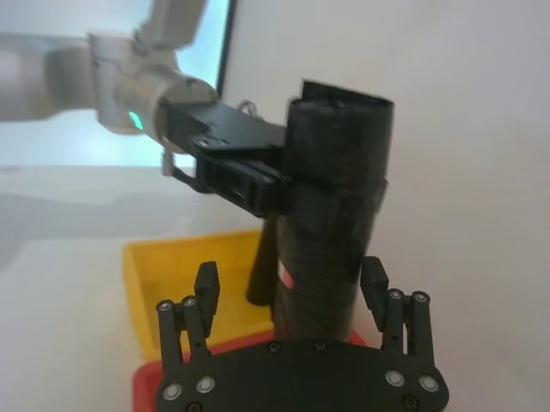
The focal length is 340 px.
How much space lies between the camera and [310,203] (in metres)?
0.15

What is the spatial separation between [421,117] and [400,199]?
0.10 meters

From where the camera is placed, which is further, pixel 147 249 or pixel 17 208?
pixel 17 208

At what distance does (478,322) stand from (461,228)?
0.09m

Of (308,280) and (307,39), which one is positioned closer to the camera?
(308,280)

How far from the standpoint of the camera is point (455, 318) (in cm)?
33.6

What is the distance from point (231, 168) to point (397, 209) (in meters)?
0.30

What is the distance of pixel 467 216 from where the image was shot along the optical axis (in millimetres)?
326

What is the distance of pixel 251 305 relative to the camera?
0.48m

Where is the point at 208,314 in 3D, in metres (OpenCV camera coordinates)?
(-0.030, 0.047, 0.147)

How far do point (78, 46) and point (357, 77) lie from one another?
0.34m

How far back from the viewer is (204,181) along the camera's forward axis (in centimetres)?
17.3

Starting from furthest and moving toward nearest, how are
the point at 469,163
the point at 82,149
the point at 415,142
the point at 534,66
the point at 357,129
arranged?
the point at 82,149
the point at 415,142
the point at 469,163
the point at 534,66
the point at 357,129

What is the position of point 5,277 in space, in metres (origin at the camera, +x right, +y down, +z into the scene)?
(-0.360, 0.096, 0.444)

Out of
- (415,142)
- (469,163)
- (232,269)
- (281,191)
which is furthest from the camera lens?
(232,269)

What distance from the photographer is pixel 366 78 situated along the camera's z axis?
45.8 centimetres

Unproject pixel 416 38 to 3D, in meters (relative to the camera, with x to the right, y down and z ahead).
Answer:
(0.160, -0.192, 0.383)

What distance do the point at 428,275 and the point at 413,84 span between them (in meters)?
0.22

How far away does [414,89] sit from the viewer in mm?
385

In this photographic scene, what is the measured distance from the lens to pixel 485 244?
309 mm

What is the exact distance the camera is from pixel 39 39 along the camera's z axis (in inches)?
11.76

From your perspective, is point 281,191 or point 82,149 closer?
point 281,191

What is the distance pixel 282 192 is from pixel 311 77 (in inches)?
18.88
